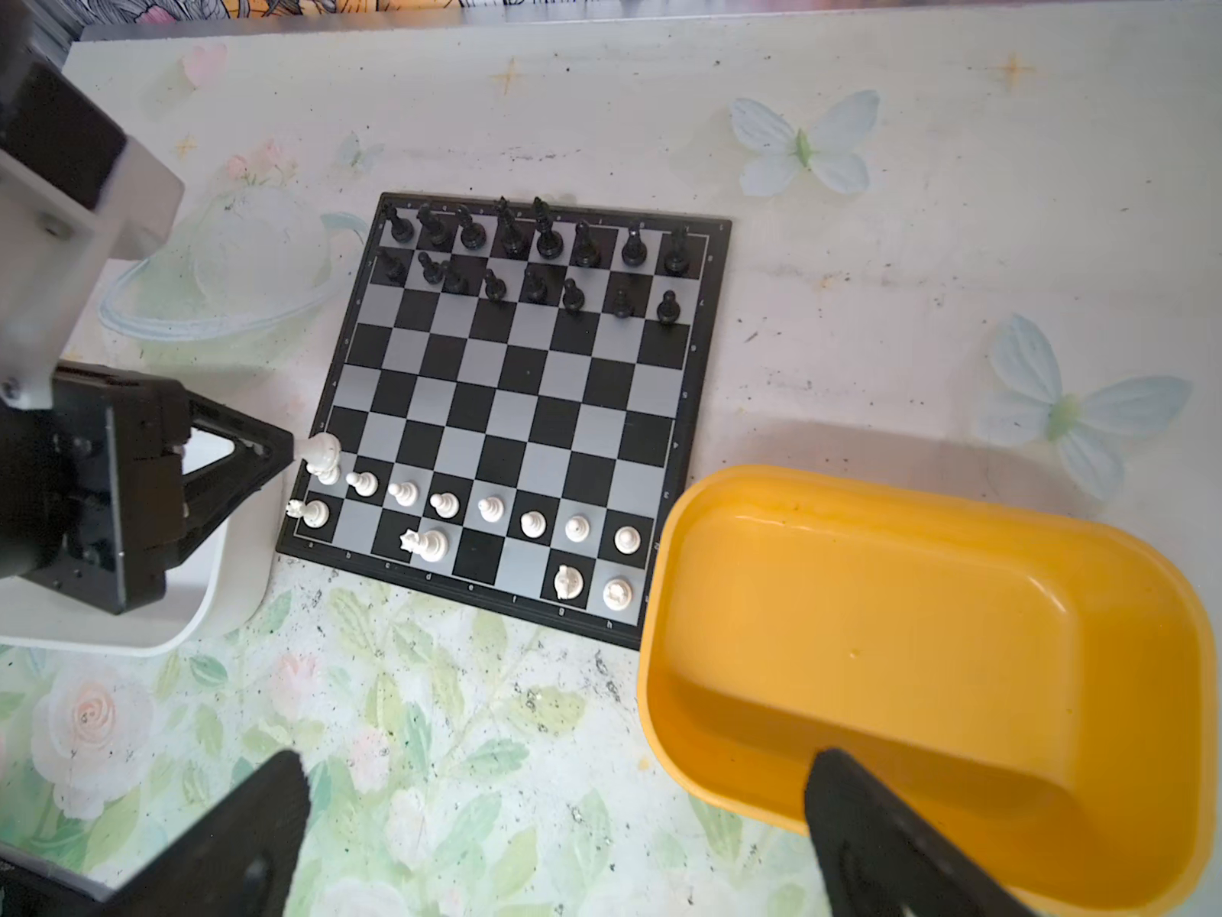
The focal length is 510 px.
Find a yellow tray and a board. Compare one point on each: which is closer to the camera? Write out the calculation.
Yellow tray: pixel (981, 644), depth ≈ 29.8 cm
Board: pixel (533, 406), depth ≈ 36.5 cm
Compare the depths: 29.8 < 36.5
Answer: yellow tray
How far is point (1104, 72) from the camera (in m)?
0.354
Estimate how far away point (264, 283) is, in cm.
45.4
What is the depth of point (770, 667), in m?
0.316
